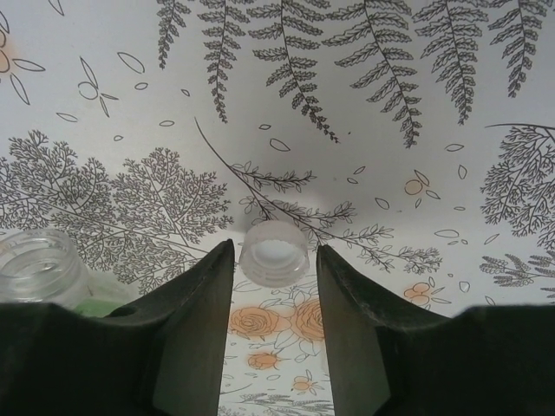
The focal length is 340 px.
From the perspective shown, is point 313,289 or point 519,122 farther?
point 313,289

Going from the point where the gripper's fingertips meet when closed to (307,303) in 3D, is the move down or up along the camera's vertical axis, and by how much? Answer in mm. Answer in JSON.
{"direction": "down", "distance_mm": 34}

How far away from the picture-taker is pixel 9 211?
0.511 ft

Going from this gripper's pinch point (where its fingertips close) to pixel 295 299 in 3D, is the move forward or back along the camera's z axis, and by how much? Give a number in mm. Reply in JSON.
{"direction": "forward", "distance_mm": 34}

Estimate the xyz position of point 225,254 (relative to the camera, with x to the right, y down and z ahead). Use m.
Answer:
(-0.020, 0.018, 0.128)

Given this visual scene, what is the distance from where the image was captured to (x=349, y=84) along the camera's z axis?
0.393ft

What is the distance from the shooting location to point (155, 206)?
0.152 m

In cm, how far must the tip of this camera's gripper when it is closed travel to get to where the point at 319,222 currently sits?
2.4

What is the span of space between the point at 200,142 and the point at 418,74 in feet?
0.273

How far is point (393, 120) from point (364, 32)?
0.109 feet

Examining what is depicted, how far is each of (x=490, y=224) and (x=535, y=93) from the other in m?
0.058

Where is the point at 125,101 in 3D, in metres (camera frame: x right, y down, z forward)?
(-0.057, -0.039, 0.126)

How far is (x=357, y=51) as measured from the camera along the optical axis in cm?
11.4

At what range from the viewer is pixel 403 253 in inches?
6.41

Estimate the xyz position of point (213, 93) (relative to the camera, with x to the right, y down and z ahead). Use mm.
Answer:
(-24, -41, 123)

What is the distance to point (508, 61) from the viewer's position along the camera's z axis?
0.114 meters

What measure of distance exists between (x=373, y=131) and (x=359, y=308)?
0.246 feet

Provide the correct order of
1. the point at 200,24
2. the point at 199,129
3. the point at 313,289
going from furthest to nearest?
the point at 313,289
the point at 199,129
the point at 200,24

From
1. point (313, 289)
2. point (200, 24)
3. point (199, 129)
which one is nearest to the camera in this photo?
point (200, 24)

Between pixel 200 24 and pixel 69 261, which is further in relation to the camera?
pixel 69 261

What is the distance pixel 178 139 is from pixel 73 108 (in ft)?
0.131

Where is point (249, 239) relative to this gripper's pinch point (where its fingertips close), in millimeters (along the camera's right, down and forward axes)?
(-12, -4, 2)

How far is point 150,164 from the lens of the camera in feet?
0.459

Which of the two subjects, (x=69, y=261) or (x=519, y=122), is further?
(x=69, y=261)

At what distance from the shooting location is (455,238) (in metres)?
0.157

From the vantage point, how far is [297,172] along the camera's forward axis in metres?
0.140
